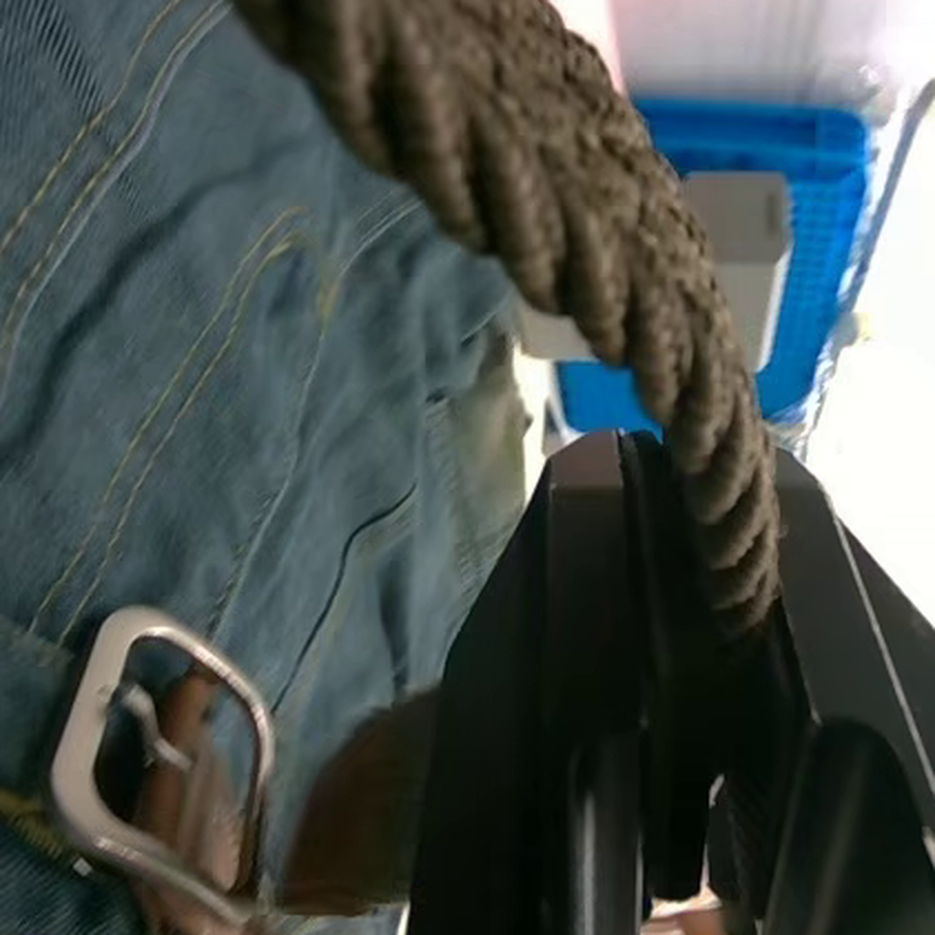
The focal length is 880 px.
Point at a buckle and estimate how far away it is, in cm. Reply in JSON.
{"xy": [98, 831], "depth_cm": 11.2}
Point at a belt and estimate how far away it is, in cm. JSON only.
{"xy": [187, 854], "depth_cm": 13.1}
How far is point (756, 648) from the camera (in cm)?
6.4
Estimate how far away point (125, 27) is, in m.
0.14
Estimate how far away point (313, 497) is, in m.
0.20
